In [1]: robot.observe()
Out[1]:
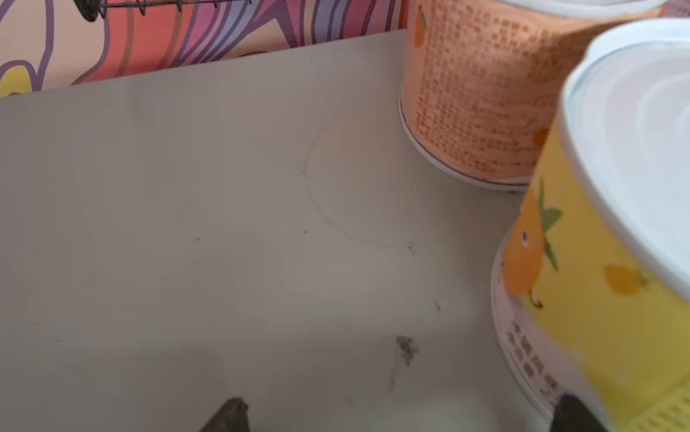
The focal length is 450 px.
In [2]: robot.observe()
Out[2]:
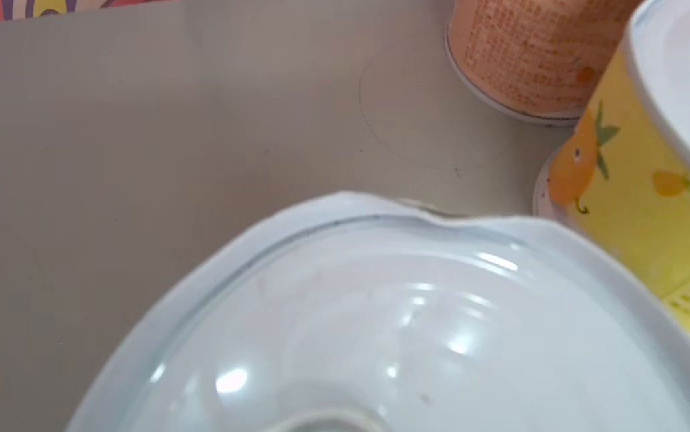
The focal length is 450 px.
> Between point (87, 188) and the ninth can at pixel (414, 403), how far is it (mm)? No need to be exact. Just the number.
116
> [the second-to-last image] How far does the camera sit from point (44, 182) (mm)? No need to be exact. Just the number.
152
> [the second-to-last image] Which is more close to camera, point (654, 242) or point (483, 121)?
point (654, 242)
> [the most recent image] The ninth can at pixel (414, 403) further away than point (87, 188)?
No
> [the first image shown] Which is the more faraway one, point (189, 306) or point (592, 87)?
point (189, 306)
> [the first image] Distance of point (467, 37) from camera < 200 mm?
Yes
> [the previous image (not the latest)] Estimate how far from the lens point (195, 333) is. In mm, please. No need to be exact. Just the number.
122
